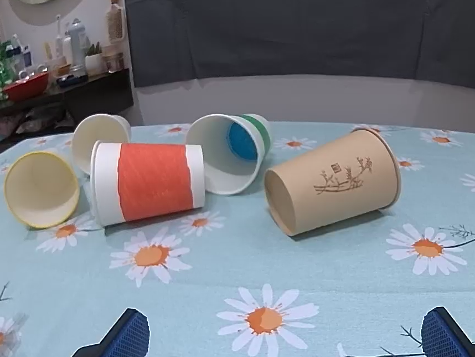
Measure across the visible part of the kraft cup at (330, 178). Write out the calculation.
Physical size ≈ 5.6 cm
Edge pixels: (321, 146), (343, 219)
Size in the image = sqrt((343 - 321)^2 + (219 - 146)^2) = 76 px
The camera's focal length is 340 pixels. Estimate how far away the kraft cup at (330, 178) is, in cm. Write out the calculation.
Distance = focal length * physical size / size in the image = 340 * 5.6 / 76 = 25.1 cm
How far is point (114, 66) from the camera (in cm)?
96.7
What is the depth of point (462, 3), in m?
0.764
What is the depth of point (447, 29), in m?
0.816
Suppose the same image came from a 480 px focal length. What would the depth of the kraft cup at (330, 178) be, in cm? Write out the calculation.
Distance = focal length * physical size / size in the image = 480 * 5.6 / 76 = 35.4 cm
